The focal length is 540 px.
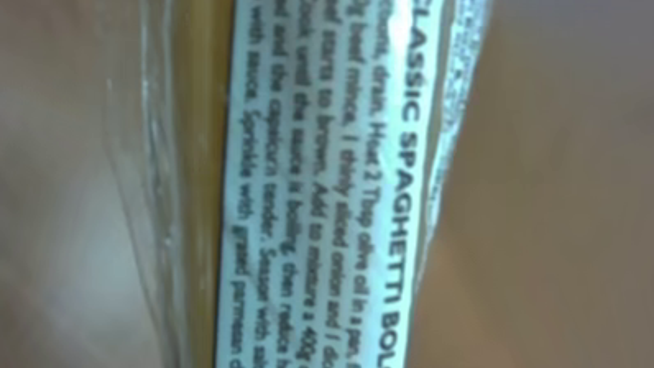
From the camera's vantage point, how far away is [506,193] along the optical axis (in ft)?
1.344

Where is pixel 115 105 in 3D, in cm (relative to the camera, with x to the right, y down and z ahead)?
(-12.5, -4.6, 30.5)

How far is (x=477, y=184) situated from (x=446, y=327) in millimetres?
120

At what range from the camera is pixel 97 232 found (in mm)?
295

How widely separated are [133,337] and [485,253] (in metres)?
0.295

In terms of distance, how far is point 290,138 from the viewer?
0.198 feet

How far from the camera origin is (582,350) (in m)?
0.453

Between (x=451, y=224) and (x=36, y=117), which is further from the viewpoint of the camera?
(x=451, y=224)

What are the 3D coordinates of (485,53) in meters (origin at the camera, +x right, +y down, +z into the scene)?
(0.103, -0.085, 0.351)

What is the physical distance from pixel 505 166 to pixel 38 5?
12.74 inches

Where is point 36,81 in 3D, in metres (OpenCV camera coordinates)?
(-0.160, -0.057, 0.281)

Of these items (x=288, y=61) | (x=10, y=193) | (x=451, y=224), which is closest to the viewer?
(x=288, y=61)

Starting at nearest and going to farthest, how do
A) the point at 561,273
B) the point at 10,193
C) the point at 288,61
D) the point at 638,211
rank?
the point at 288,61
the point at 10,193
the point at 638,211
the point at 561,273

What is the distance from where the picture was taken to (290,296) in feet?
0.207

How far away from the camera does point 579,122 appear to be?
33.6 centimetres

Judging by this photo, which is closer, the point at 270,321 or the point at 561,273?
the point at 270,321

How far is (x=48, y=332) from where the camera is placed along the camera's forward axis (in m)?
0.278

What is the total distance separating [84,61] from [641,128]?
32.2 cm

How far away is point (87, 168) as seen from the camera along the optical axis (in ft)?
0.965

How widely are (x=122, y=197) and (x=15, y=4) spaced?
122 mm

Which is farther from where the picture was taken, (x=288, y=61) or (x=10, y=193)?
(x=10, y=193)

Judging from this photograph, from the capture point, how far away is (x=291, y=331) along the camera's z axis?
6.4cm

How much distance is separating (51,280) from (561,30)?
1.039 feet
